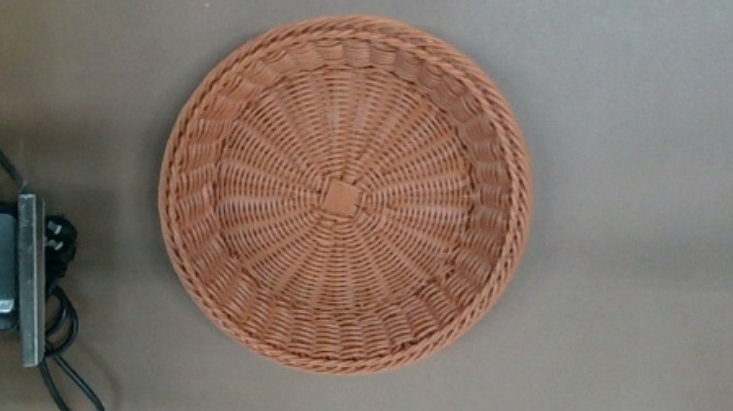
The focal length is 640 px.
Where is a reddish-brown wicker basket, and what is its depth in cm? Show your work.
Location: (346, 170)
Edges: (160, 194), (529, 194)
Apparent size = 529 - 160 = 369 px
Actual size: about 28.8 cm
Depth = focal length * actual size / apparent size = 640 * 28.8 / 369 = 50.0 cm
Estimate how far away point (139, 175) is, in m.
0.56
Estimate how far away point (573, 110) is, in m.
0.52
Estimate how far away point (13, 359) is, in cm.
63.1
